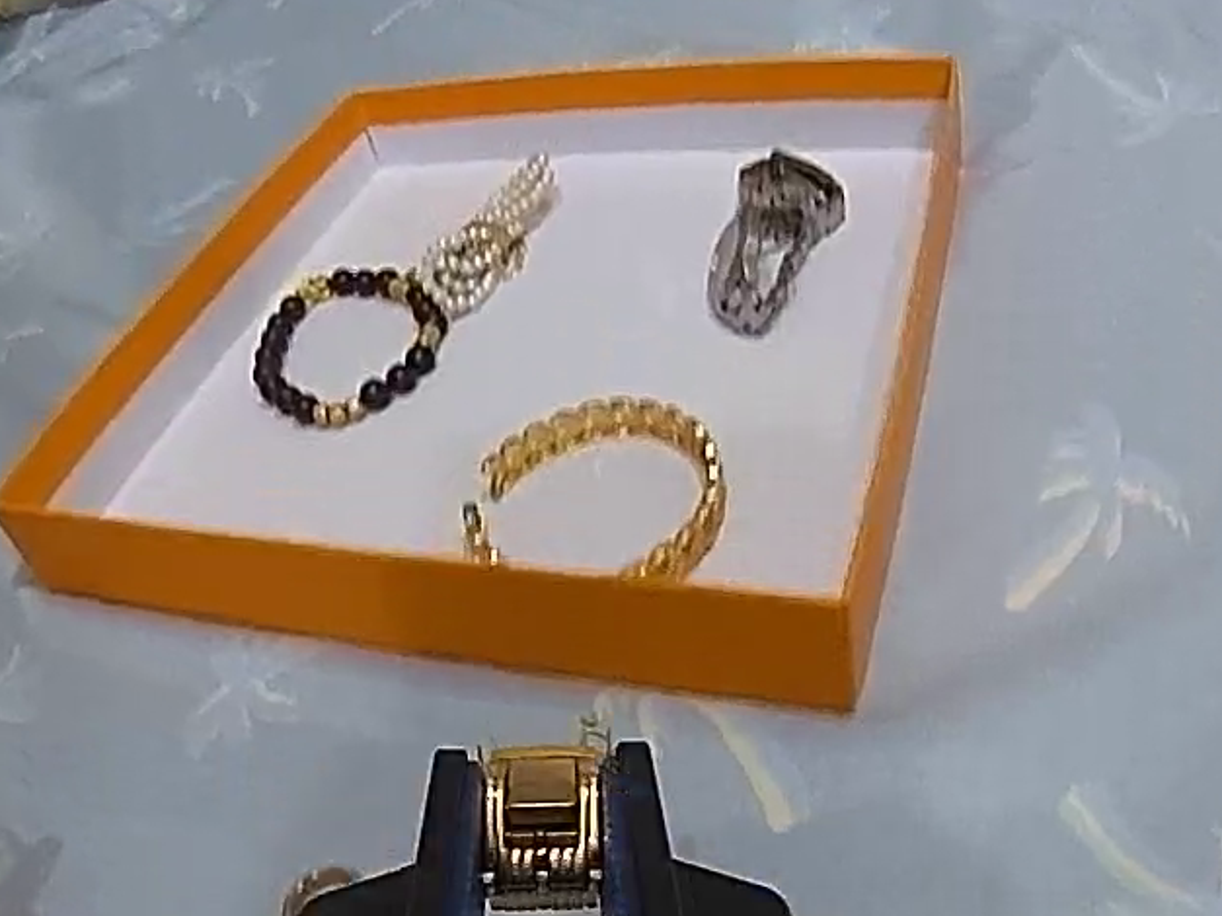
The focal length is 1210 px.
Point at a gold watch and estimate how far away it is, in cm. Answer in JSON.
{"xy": [538, 837], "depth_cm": 11.6}
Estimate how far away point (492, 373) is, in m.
0.312
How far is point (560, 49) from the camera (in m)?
0.422
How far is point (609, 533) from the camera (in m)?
0.261
